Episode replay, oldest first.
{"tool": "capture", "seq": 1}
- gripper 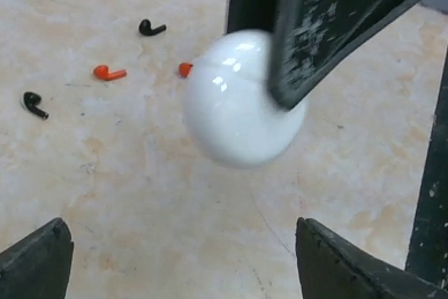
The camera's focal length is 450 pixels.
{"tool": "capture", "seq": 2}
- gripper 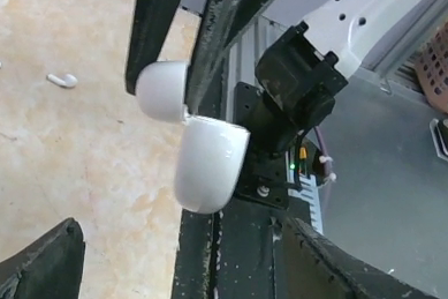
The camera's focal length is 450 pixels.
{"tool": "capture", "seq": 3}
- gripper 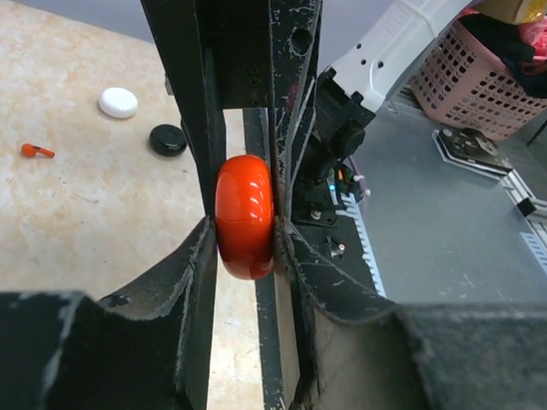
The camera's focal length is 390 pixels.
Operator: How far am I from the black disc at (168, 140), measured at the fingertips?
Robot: Roughly 36.2 centimetres
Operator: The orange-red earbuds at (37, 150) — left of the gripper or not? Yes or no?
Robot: Yes
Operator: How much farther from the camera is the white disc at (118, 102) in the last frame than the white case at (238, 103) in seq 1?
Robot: 35.7 centimetres
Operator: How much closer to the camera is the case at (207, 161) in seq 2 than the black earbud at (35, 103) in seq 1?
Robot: 27.8 centimetres
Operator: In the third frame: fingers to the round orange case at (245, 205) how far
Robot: Roughly 1.7 centimetres
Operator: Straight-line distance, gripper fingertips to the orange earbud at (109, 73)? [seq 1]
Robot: Roughly 33.4 centimetres
